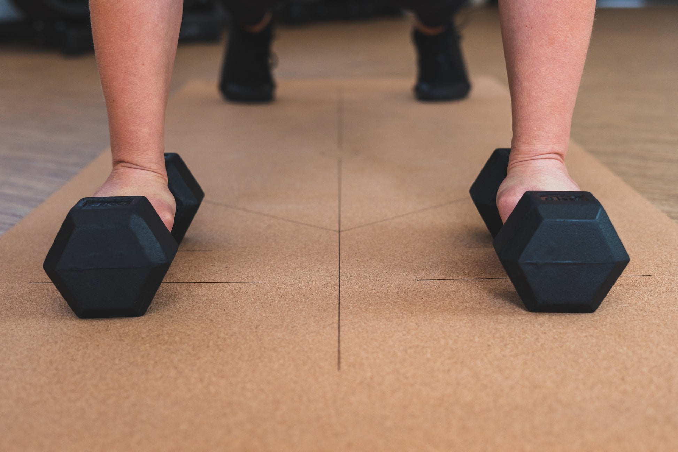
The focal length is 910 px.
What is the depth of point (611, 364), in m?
0.641
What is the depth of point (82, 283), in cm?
68.6
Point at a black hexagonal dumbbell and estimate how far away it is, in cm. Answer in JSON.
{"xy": [120, 247], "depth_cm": 67.9}
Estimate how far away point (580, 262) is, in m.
0.676
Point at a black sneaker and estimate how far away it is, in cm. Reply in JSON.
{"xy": [247, 66], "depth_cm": 146.2}
